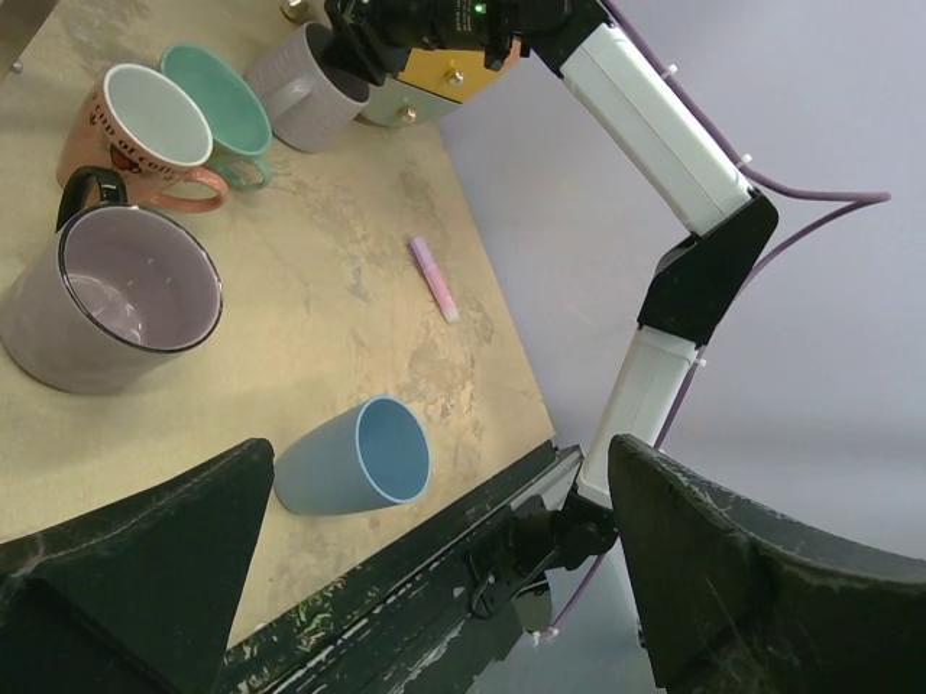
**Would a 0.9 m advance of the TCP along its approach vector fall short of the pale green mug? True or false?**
false

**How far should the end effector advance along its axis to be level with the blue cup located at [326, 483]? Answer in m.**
about 0.114 m

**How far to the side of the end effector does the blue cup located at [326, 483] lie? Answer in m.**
left by 0.091 m

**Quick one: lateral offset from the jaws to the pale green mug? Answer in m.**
left by 0.188 m

